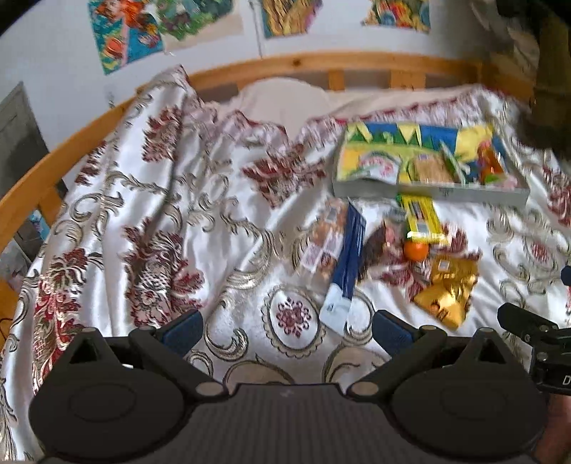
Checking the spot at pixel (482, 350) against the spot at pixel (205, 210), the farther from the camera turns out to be the spot at pixel (205, 210).
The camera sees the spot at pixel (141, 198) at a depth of 13 inches.
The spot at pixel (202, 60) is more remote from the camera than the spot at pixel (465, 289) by 14 inches.
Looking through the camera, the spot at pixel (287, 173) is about 19 inches away.
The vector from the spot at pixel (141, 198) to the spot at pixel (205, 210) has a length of 4 inches.
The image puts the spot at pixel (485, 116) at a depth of 18 inches.
